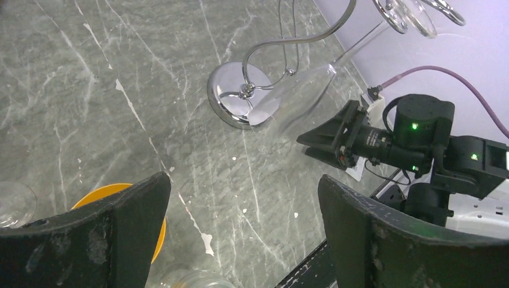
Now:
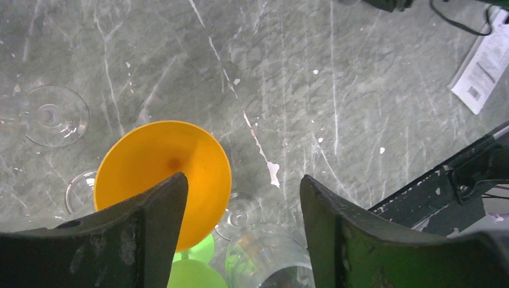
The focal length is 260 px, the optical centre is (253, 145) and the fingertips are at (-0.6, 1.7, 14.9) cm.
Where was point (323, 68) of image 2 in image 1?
[239, 155]
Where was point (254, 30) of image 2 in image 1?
[184, 131]
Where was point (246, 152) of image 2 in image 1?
[182, 226]
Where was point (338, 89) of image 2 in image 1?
[253, 170]
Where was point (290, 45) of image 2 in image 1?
[213, 140]
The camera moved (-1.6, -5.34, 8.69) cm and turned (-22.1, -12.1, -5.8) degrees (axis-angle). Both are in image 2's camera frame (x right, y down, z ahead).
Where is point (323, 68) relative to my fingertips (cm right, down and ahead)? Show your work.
In image 1: (239, 155)
Lens distortion: small
Corrected for the turn = (239, 155) rotated by (22.1, 12.1, 5.8) degrees = (300, 52)
Disparity in x = 300 - 323 = -23 px
Pixels from centre = 300 - 253 = 47 px
Depth = (focal length * move right - pixels from centre * move ahead) / disparity = (260 * (-1.6) - 47 * 8.69) / (-23) = (-416 - 408.43) / (-23) = -824.43 / (-23) = 35.8 cm
Right of the camera = (x - centre x) * depth / focal length = (323 - 253) * 35.8 / 260 = 9.6 cm
Down from the camera = (y - centre y) * depth / focal length = (68 - 145) * 35.8 / 260 = -10.6 cm
Offset = (right, down, depth) - fingertips = (9.6, -10.6, 35.8) - (-0.6, 1.7, 14.9) = (10.2, -12.3, 20.9) cm
Would closing now pinch that exact spot? no
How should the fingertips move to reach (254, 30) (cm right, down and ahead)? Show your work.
In image 1: (184, 131)
Lens distortion: small
Corrected for the turn = (184, 131) rotated by (22.1, 12.1, 5.8) degrees = (244, 20)
Disparity in x = 244 - 254 = -10 px
Pixels from centre = 244 - 253 = -9 px
Depth = (focal length * move right - pixels from centre * move ahead) / disparity = (260 * (-1.6) - (-9) * 8.69) / (-10) = (-416 - (-78.21)) / (-10) = -337.79 / (-10) = 33.8 cm
Right of the camera = (x - centre x) * depth / focal length = (254 - 253) * 33.8 / 260 = 0.1 cm
Down from the camera = (y - centre y) * depth / focal length = (30 - 145) * 33.8 / 260 = -14.9 cm
Offset = (right, down, depth) - fingertips = (0.1, -14.9, 33.8) - (-0.6, 1.7, 14.9) = (0.7, -16.6, 18.9) cm
Would closing now pinch that exact spot? no
